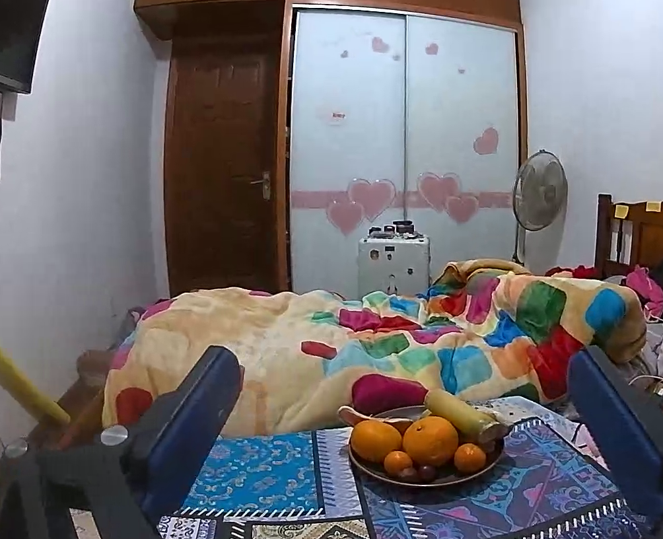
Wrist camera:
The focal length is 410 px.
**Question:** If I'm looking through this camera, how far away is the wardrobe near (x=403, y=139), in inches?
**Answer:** Approximately 89.6 inches.

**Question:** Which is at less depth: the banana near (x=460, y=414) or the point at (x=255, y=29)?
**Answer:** The banana near (x=460, y=414).

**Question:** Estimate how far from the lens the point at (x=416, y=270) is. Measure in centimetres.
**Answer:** Approximately 200.8 centimetres.

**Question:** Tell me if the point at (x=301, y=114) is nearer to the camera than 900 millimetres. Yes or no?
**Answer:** No.

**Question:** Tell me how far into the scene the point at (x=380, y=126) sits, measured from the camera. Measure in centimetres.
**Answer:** Approximately 225.7 centimetres.

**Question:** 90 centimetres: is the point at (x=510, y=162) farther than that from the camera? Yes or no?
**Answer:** Yes.

